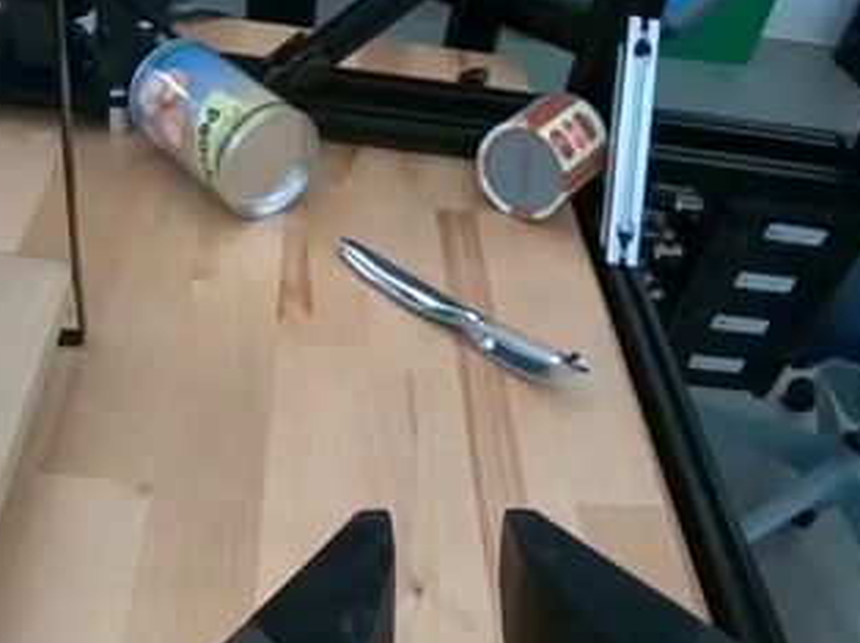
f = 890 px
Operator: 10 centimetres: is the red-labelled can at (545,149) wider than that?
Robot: Nope
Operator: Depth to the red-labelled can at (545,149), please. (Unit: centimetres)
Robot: 53.7 centimetres
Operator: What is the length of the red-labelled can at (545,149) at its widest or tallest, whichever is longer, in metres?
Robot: 0.083 metres
